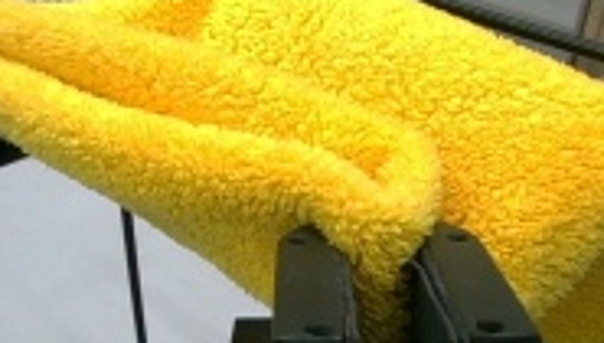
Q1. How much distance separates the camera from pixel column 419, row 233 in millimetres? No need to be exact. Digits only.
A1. 93

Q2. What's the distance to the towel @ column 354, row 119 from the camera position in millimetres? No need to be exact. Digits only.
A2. 115

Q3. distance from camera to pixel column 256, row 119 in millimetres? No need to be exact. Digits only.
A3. 119

